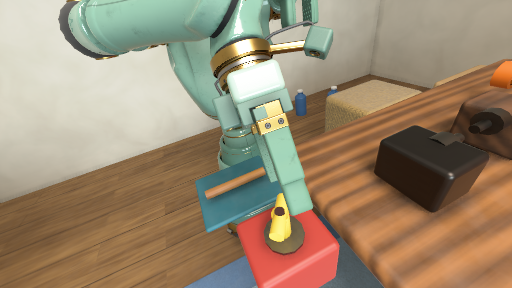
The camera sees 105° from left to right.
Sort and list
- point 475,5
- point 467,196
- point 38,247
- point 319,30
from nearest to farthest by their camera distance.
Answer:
point 319,30, point 467,196, point 38,247, point 475,5

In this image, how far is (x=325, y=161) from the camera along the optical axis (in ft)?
1.83

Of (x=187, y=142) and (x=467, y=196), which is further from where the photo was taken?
(x=187, y=142)

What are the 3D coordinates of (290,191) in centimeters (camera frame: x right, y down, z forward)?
(2.8, 3.9, 16.4)

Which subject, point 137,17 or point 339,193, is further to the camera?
point 339,193

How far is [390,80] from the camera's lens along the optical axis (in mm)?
2753

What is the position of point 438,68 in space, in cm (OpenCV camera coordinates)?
(206.2, -85.3, 223.8)

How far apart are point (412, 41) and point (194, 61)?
286.4 centimetres

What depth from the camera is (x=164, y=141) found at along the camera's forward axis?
233.3 centimetres

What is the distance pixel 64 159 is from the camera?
2019mm

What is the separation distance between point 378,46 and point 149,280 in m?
3.58

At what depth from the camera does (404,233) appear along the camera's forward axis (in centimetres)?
36.7

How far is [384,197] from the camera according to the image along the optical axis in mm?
434

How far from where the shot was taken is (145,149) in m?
2.29

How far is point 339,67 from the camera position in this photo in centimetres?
280.0

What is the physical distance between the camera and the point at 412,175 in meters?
0.39

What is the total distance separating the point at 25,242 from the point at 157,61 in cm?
180.2

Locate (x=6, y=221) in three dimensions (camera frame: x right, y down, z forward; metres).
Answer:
(-2.204, 0.685, 1.750)

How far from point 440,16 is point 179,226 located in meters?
3.19

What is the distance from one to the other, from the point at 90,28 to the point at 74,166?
2.51m

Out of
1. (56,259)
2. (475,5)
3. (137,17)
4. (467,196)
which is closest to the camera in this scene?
(137,17)

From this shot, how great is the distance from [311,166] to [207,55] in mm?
492

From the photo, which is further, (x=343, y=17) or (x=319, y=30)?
(x=343, y=17)
